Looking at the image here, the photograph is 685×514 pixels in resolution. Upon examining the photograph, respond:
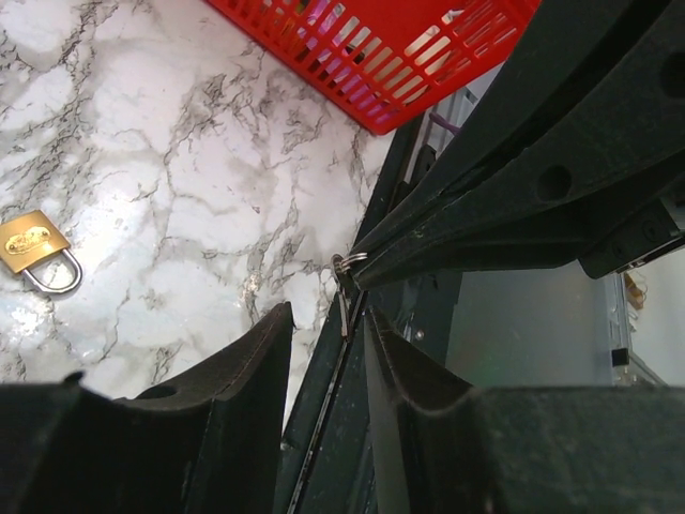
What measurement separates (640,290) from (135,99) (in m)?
2.77

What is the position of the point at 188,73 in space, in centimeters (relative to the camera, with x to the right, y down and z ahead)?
(-15.3, -18.4, 40.6)

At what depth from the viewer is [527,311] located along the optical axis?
61.8 centimetres

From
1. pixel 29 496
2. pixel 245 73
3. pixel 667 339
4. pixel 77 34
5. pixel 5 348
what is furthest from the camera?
pixel 667 339

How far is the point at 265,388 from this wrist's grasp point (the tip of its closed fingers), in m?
0.05

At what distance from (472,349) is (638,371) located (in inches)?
16.64

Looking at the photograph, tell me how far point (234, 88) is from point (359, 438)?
0.37m

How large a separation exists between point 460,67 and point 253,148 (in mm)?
229

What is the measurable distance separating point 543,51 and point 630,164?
33mm

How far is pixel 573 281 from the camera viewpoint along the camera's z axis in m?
0.74

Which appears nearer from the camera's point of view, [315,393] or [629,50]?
[629,50]

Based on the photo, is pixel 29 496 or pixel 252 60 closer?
pixel 29 496

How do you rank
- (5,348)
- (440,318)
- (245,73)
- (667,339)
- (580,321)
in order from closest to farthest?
(5,348) < (245,73) < (440,318) < (580,321) < (667,339)

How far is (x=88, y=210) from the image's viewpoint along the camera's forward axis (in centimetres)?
30.9

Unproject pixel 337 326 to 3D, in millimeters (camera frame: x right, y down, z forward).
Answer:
(-8, 62, 411)

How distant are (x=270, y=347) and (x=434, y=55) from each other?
39.6cm

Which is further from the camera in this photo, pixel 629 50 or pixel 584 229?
pixel 584 229

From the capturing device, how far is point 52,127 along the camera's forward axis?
314 millimetres

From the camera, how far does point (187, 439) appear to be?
54mm

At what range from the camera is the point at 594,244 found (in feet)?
0.44

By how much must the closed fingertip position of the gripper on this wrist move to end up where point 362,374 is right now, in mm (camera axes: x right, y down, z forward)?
(23, 90, 258)

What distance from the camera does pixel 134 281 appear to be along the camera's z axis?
0.31 meters

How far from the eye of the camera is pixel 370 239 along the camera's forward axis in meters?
0.15

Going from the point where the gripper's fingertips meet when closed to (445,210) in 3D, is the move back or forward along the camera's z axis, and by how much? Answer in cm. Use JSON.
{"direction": "back", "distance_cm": 2.6}

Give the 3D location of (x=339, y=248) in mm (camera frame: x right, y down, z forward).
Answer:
(-6, -14, 444)

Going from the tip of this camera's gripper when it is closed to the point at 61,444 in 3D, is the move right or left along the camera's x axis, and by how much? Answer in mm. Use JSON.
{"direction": "left", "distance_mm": 18}

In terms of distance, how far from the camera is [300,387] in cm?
36.3
